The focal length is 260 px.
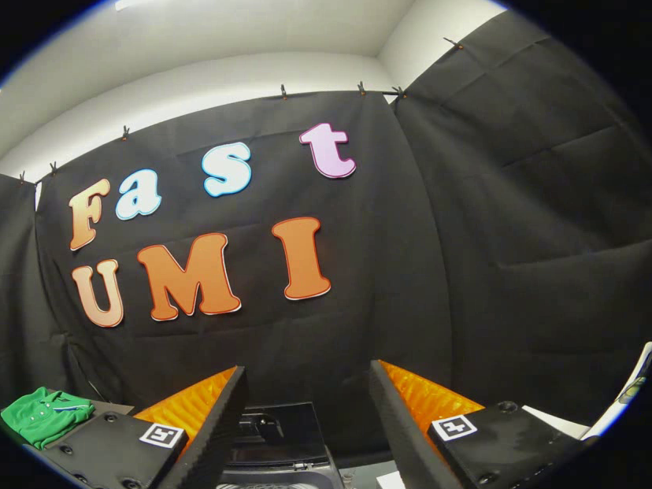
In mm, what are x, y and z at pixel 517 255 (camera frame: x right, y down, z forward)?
(604, 22, 646)

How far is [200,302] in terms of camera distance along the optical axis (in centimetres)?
82.1

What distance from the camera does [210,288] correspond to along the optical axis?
832 millimetres

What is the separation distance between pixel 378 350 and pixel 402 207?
0.633m

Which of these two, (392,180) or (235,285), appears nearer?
(235,285)

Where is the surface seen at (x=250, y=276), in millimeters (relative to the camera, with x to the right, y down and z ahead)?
(-262, 126, 856)

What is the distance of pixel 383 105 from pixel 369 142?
13.50 inches

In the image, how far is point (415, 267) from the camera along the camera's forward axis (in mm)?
927

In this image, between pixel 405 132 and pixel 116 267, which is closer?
pixel 116 267

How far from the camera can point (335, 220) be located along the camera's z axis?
945mm

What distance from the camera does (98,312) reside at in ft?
2.594

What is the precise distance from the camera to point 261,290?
2.794 ft

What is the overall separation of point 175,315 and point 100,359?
2.111ft

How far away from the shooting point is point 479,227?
779 millimetres

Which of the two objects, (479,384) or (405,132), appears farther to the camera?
(405,132)

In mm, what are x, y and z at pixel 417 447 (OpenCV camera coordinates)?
(35, 80, 58)

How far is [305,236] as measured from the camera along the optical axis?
35.93 inches

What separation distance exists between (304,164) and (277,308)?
64.2 cm

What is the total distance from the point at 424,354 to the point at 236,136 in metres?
1.296

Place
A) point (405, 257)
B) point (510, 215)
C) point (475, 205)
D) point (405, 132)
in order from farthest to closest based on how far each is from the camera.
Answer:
point (405, 132)
point (405, 257)
point (475, 205)
point (510, 215)

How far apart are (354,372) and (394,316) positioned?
287mm

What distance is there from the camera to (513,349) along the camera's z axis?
2.029 feet

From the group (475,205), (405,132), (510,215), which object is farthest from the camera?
(405,132)
